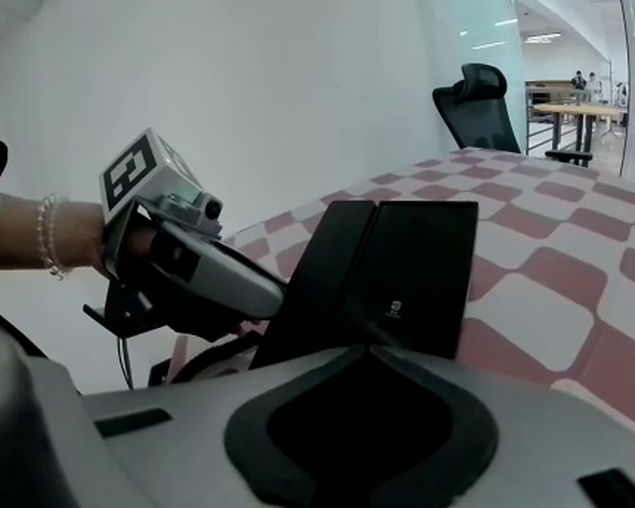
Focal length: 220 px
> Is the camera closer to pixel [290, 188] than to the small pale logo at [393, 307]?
Nope
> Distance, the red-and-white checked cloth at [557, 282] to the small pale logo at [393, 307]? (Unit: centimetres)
17.8 cm
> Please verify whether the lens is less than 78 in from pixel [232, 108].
Yep
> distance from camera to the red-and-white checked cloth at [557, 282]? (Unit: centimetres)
13.3 cm
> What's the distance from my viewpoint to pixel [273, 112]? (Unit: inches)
33.9 in
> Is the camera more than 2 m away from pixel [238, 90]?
Nope
